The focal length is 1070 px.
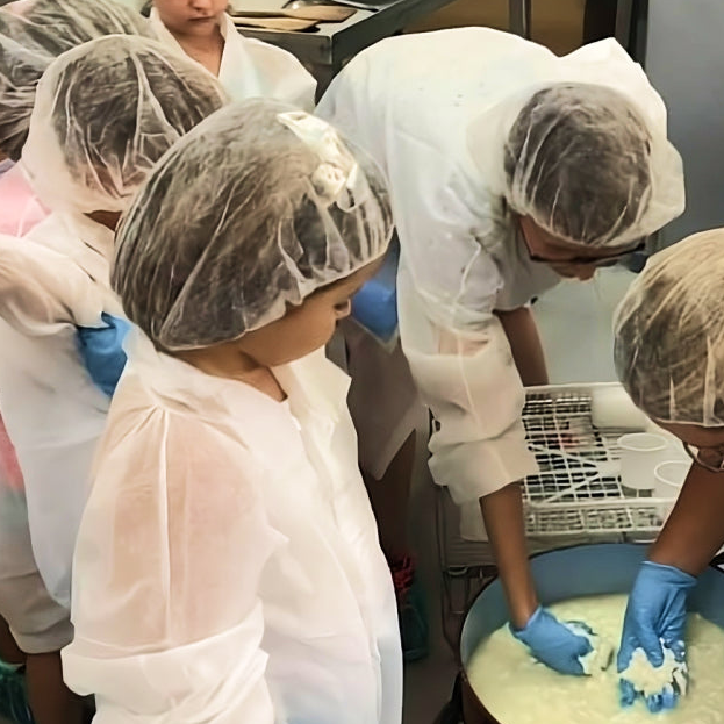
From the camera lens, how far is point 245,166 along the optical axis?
853 mm

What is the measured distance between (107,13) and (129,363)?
58 cm

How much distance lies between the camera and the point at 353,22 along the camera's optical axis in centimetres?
207

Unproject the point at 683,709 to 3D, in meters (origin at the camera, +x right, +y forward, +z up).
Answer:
(0.39, 1.26, -0.42)

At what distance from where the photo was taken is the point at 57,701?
144 centimetres

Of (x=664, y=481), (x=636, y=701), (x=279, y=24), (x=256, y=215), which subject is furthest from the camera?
(x=279, y=24)

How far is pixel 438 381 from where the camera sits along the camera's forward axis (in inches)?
52.3

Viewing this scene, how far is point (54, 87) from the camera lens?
1127mm

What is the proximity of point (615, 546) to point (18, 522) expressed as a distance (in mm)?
769

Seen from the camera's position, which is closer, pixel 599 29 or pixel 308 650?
pixel 308 650

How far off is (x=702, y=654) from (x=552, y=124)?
691mm

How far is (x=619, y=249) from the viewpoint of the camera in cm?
120

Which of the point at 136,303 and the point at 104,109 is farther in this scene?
the point at 104,109

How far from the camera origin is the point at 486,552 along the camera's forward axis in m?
1.70

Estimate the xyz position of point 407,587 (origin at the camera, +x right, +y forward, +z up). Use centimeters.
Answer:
(7, 173, -37)

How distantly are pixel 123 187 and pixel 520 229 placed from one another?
474mm

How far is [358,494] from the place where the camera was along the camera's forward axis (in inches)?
42.8

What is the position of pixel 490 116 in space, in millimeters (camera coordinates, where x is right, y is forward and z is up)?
(154, 1278, 291)

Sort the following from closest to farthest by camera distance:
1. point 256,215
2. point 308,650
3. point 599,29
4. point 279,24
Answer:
1. point 256,215
2. point 308,650
3. point 279,24
4. point 599,29

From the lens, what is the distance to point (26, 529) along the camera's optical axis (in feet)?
4.43

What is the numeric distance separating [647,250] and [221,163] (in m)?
2.15

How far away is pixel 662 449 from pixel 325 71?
0.97 meters

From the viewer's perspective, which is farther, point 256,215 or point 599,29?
point 599,29
